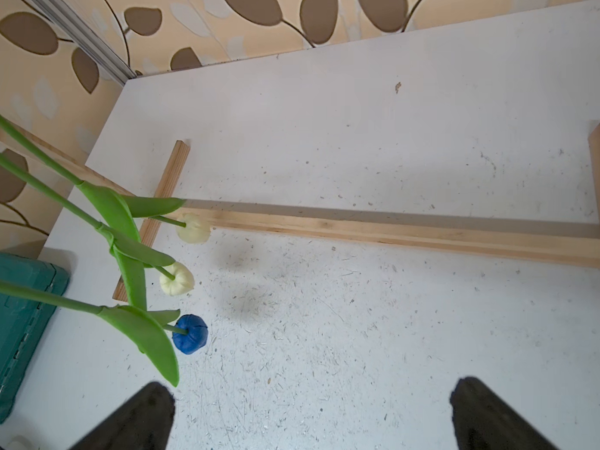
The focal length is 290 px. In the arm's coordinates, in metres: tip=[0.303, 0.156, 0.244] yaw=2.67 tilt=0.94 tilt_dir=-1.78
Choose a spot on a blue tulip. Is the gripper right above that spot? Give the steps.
Blue tulip: at (188, 343)
Going straight down, the gripper lands at: (383, 385)
Offset right in the image: about -0.178 m
Offset up in the image: about 0.035 m
Image right, in the arm's axes = (cos(yaw), sin(yaw)) = (cos(2.67), sin(2.67)) = (-0.891, 0.454)
Image up, in the arm's axes = (-sin(yaw), cos(yaw)) = (-0.454, -0.891)
Move = offset right * image right + offset up * image up = -0.178 * (-0.891, 0.454) + 0.035 * (-0.454, -0.891) = (0.143, -0.112) m
New position = tip + move = (0.303, 0.156) + (0.143, -0.112) = (0.446, 0.044) m
Distance to move = sqrt(0.143^2 + (-0.112)^2) = 0.182 m
Lined up (within 0.02 m)? 0.182 >= 0.02, so no
